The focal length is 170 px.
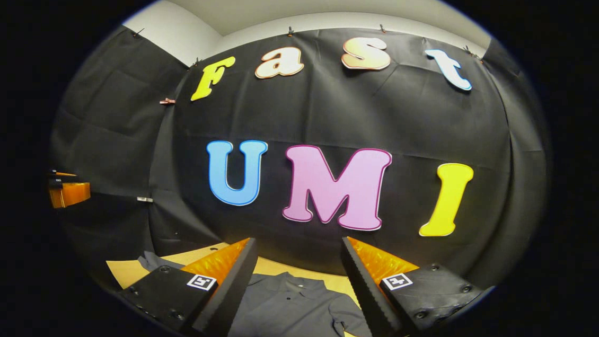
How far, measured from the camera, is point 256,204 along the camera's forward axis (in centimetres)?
67.3

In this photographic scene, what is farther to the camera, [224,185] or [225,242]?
[225,242]

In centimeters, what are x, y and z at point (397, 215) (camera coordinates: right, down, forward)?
(32.8, 17.8, 48.4)

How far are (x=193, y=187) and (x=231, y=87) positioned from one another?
663 mm

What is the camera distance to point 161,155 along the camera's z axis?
76.0 centimetres

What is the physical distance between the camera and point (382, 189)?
50.1 cm

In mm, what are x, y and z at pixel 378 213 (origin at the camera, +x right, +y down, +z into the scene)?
(264, 170, 509)

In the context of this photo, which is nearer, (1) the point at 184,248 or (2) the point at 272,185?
(2) the point at 272,185

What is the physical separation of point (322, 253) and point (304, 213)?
21.0cm

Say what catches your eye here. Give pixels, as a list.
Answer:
- grey collared garment (290,311)
- yellow wooden table (125,271)

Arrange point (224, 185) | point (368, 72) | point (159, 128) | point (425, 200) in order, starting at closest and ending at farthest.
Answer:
point (425, 200) < point (368, 72) < point (224, 185) < point (159, 128)

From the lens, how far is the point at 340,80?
587 millimetres

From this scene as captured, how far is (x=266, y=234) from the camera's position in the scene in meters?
0.681

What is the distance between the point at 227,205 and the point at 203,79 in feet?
3.248

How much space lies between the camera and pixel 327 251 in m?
0.589

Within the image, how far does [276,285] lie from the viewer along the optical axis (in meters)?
0.492

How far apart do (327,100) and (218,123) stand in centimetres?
55.1

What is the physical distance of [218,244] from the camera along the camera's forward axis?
2.579 ft
